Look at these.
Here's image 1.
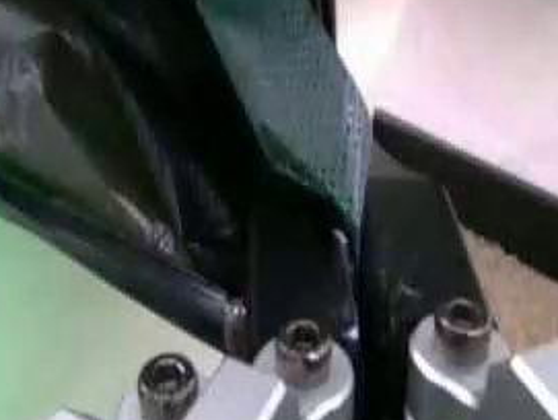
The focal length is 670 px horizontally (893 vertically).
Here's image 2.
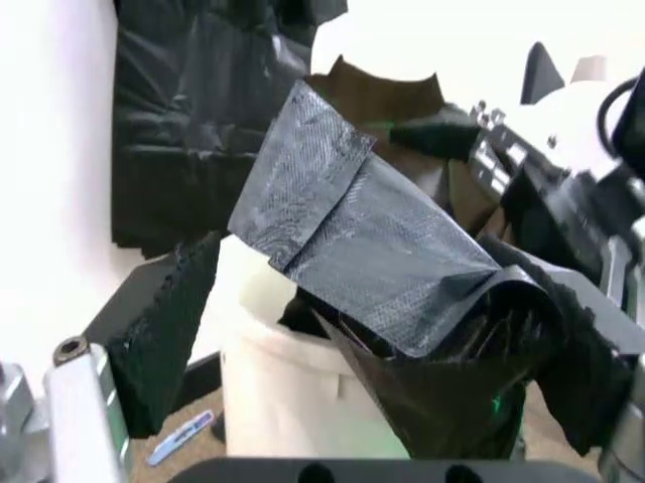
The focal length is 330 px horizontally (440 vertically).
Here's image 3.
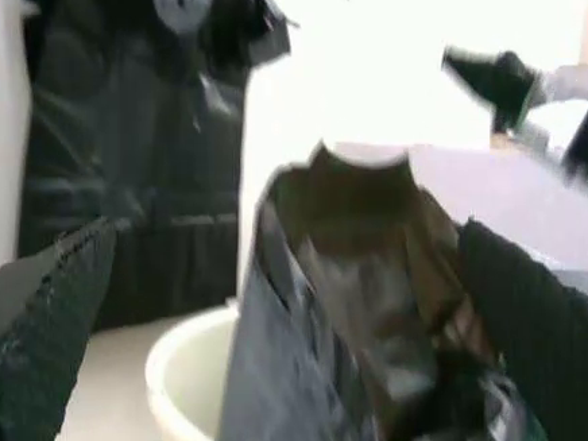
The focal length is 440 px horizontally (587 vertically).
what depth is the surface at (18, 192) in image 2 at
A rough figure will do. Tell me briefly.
Depth: 348 millimeters.
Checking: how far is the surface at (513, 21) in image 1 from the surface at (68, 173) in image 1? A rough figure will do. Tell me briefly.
Best guess: 445 millimeters.
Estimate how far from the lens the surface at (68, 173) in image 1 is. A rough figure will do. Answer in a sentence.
Its depth is about 115 millimeters.
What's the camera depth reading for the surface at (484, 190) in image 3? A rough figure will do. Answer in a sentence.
The depth is 787 millimeters.
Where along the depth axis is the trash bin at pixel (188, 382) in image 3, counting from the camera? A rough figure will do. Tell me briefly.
Approximately 357 millimeters.
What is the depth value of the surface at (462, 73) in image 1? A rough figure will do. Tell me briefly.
523 millimeters, roughly.
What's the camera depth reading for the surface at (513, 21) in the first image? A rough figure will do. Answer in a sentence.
I'd say 494 millimeters.
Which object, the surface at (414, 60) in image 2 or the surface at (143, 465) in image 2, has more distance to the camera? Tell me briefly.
Probably the surface at (414, 60) in image 2.
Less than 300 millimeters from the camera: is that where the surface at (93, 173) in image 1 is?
yes
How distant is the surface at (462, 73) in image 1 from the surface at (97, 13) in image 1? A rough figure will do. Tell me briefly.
~446 millimeters
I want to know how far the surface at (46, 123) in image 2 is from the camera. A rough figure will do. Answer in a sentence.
That's 358 millimeters.
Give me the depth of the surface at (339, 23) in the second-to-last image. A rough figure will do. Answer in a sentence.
It's 679 millimeters away.
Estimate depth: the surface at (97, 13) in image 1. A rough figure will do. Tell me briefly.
About 117 millimeters from the camera.
